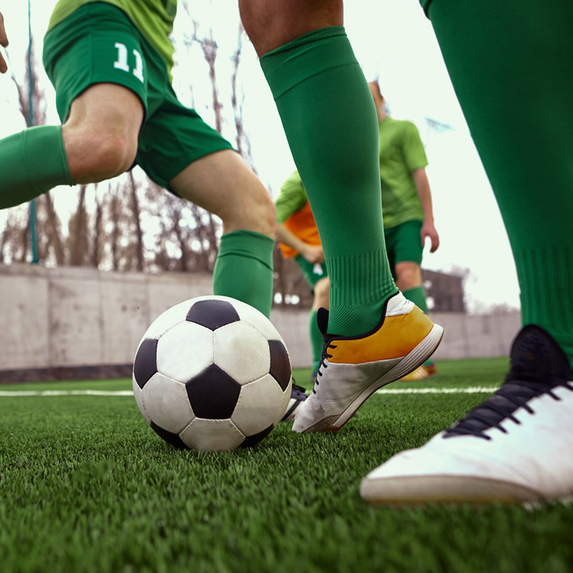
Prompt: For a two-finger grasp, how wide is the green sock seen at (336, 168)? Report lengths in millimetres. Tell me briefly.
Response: Looks like 101 mm.

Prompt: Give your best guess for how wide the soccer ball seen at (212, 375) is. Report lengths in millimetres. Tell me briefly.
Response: About 209 mm.

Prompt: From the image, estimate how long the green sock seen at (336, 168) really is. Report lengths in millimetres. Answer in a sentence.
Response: It's 395 mm long.

